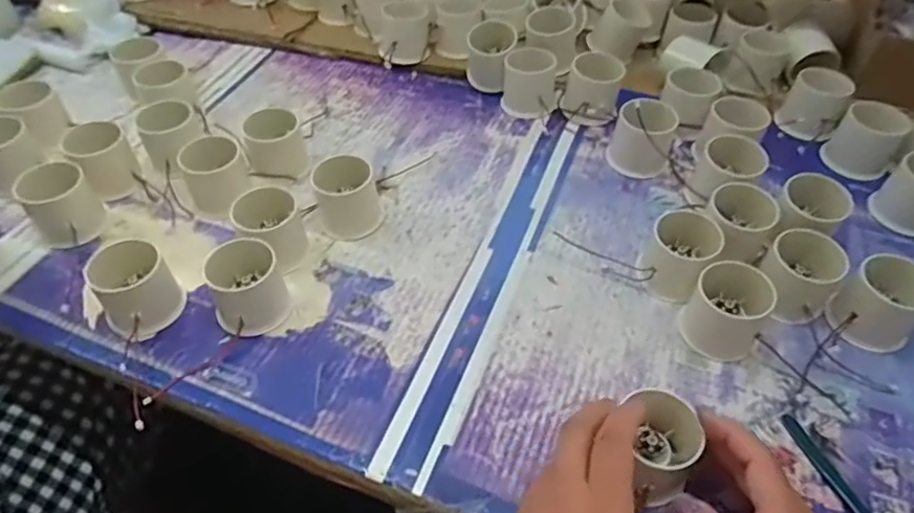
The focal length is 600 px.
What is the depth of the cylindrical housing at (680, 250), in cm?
47.3
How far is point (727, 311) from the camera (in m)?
0.414
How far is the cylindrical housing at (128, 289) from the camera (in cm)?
44.3
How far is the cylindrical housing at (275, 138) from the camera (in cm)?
54.6
